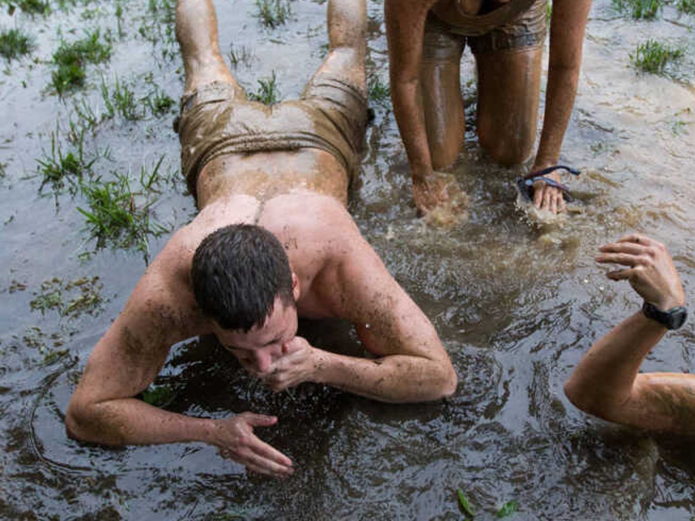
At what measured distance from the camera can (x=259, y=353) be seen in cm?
295

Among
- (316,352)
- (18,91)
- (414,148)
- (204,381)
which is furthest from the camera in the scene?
(18,91)

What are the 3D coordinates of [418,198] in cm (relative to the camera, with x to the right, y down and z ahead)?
(38, -32, 453)

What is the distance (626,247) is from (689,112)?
2448 mm

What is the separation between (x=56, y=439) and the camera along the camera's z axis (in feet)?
11.3

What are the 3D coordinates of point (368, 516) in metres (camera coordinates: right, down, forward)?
(0.08, 0.97, 3.11)

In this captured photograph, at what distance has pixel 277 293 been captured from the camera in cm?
286

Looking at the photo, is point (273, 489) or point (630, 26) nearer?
point (273, 489)

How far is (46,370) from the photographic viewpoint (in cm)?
376

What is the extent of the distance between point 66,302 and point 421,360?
6.12 ft

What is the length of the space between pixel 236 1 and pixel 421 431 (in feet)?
13.4

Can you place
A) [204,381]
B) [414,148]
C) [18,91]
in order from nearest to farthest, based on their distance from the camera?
[204,381] → [414,148] → [18,91]

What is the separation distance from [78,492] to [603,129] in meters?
3.55

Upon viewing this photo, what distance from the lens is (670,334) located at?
3.86 meters

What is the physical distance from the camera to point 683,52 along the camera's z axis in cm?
557

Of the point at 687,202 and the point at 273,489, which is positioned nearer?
the point at 273,489

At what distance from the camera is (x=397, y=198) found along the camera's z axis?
15.3ft

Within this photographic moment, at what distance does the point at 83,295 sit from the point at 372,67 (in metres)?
2.60

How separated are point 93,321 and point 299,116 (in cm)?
144

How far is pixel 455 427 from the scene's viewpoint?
3.44 meters

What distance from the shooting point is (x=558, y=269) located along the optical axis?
418cm

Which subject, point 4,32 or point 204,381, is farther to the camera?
point 4,32

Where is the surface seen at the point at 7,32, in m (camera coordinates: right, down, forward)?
(-2.41, -1.60, 6.05)
